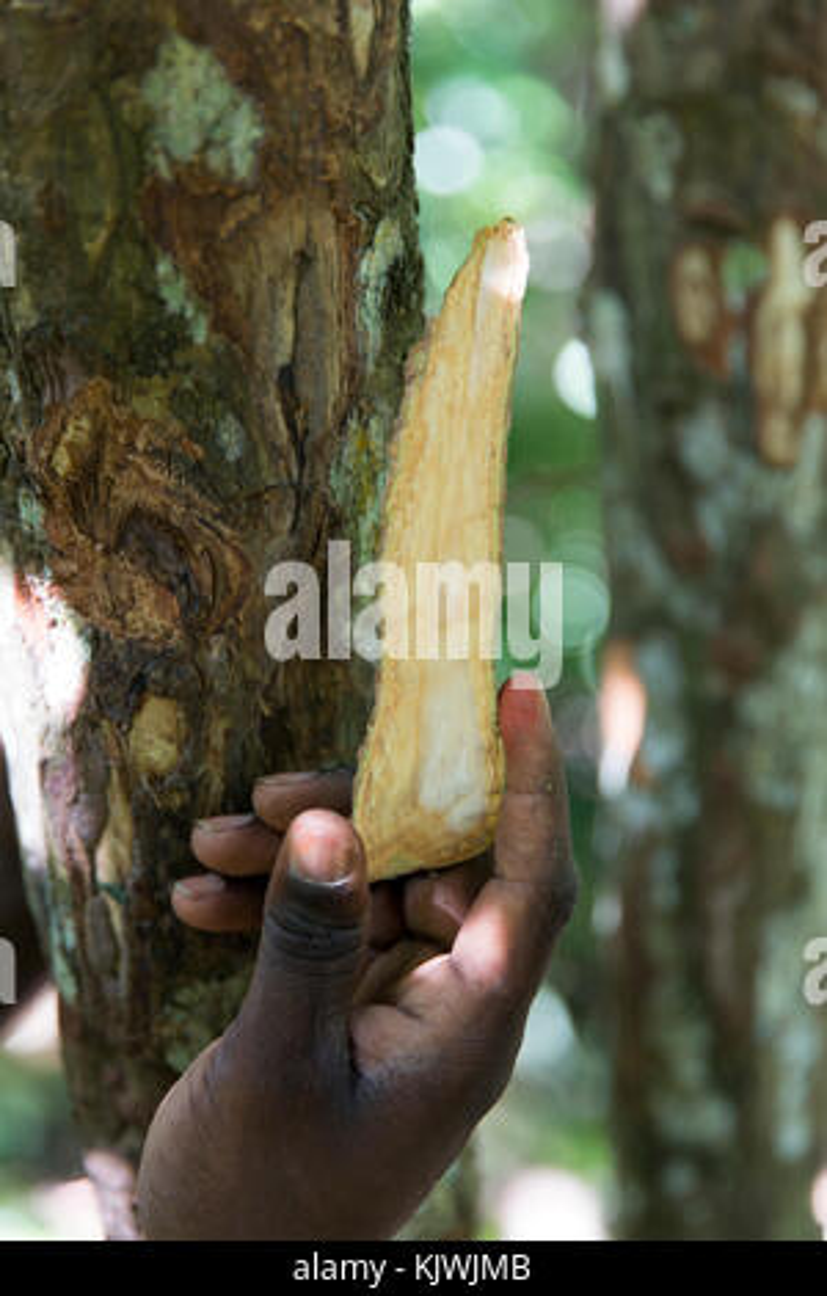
Please estimate how far the point at (37, 351) lies from the curved bark piece at (445, 580). Give it in m.
Answer:
0.101 metres
Please tell me the depth of the point at (155, 86) as seen from the camera. Give it in m.
Answer:
0.423 metres
What is the depth value of the curved bark piece at (445, 580)? Give it in m.
Answer:
0.462 metres
Could you estimate how far the point at (343, 511) is from the camera? Give it in m.
Answer:
0.468 metres
At what distance from the camera does the point at (48, 613) appear? Give it in m.
Answer:
0.468 metres
